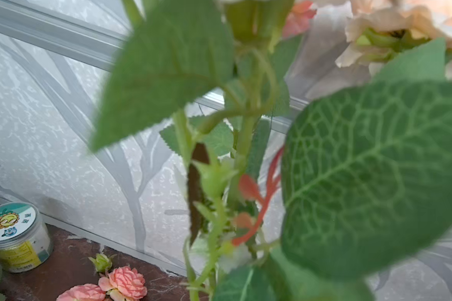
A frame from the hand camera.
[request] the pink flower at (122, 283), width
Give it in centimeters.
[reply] 6.5
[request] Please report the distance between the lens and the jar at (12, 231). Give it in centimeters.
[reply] 42.4
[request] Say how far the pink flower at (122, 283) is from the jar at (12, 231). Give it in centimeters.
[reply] 19.4
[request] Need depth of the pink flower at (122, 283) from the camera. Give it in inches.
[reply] 16.9
